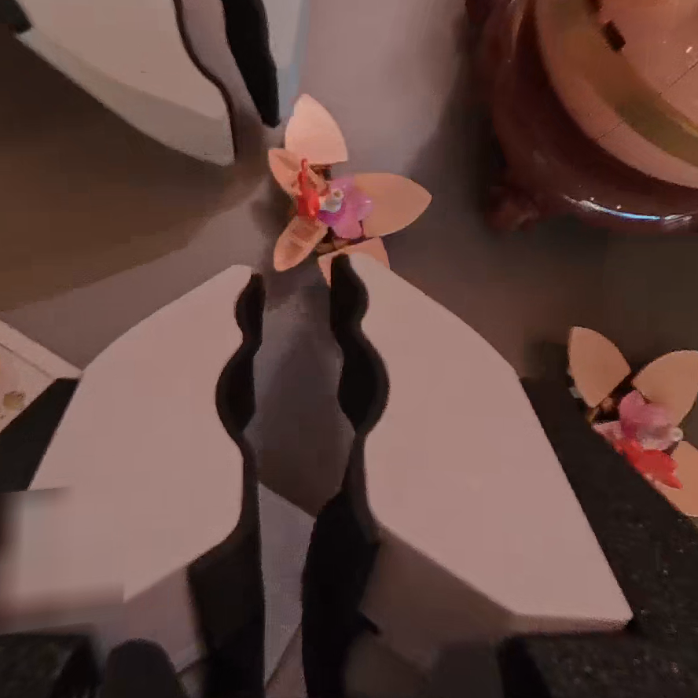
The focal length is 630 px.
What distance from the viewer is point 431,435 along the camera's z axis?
0.09m

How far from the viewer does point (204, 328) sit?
4.02 inches

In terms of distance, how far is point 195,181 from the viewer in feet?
0.52

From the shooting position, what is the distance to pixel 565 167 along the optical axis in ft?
0.49

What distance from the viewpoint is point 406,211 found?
0.16 m
